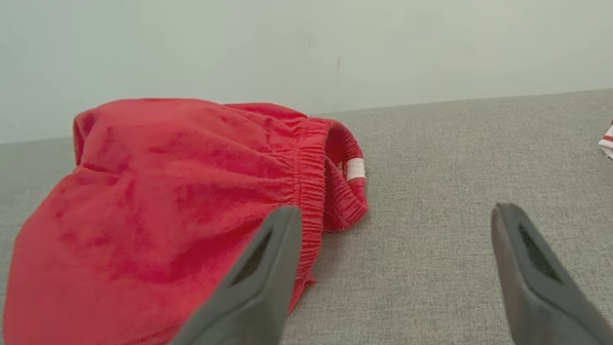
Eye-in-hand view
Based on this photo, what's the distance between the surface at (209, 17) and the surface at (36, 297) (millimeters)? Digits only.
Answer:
499
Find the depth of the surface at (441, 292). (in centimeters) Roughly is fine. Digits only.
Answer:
25
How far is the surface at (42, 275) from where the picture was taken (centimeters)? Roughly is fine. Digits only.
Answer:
24
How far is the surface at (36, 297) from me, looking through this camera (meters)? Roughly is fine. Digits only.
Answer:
0.24
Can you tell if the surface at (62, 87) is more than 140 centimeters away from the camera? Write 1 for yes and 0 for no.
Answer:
0
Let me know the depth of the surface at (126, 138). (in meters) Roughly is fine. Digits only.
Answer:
0.25
